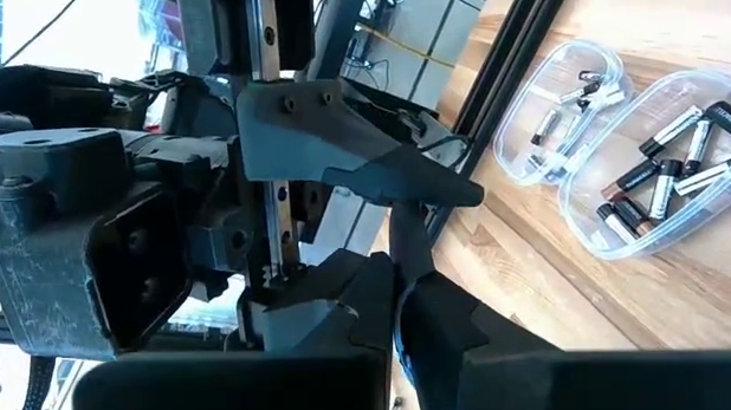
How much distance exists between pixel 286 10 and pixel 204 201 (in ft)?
0.27

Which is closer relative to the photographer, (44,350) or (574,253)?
(44,350)

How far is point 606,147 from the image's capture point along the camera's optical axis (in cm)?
37.3

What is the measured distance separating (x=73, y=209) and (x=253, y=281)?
73 mm

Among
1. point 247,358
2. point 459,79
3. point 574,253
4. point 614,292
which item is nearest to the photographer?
point 247,358

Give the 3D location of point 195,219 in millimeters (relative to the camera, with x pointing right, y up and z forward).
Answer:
(-67, -6, 151)

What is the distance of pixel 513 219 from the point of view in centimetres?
46.3

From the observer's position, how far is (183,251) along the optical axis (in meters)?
0.15

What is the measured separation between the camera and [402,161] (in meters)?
0.13

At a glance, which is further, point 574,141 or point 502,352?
point 574,141

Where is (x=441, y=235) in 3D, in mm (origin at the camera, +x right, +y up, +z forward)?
(118, -48, 596)

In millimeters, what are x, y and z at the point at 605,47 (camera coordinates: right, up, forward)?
(249, 163, 399)

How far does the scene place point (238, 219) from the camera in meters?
0.15

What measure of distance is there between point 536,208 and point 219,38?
0.40 meters

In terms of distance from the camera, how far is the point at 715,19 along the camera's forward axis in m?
0.31

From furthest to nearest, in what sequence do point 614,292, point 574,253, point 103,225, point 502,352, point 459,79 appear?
point 459,79
point 574,253
point 614,292
point 103,225
point 502,352

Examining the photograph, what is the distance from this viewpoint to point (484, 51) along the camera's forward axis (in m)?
0.59

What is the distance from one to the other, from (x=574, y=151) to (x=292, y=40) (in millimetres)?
350

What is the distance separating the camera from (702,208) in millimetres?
283

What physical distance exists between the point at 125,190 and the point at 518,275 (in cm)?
40.9

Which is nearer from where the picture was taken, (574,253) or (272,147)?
(272,147)

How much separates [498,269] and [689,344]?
20.5 centimetres

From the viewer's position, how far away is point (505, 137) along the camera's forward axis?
51.1 centimetres
